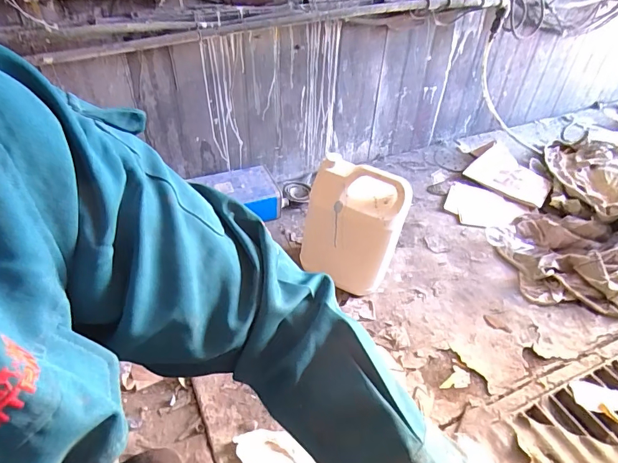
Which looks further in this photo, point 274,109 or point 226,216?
point 274,109

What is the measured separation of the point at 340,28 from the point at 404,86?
37.0cm

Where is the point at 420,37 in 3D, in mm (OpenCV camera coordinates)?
(354, -621, 1364)

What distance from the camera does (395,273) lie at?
1.203 metres

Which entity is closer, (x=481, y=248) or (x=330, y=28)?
(x=330, y=28)

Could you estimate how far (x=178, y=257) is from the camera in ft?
0.849

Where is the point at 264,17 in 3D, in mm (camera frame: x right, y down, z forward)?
(-115, -552, 1082)

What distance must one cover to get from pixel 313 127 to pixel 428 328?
0.741 metres

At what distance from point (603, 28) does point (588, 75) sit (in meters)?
0.234

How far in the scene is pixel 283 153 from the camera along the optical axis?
140.1 cm

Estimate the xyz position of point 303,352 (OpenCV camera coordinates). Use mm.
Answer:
(-4, 88, 308)

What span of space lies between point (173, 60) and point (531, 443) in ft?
3.848

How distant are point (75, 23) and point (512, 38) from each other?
1.412m

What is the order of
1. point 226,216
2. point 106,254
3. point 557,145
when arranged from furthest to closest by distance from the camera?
point 557,145
point 226,216
point 106,254

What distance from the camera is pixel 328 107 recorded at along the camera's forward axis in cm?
138.3

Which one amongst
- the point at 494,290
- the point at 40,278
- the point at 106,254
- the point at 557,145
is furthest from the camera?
the point at 557,145

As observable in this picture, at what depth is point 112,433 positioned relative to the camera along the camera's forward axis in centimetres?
19.9

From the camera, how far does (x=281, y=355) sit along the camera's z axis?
1.020 ft

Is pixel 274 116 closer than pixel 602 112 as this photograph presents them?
Yes

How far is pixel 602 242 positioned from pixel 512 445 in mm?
713

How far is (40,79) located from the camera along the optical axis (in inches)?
8.16

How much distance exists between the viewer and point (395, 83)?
1435 mm

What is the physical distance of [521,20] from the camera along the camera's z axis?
1459 mm
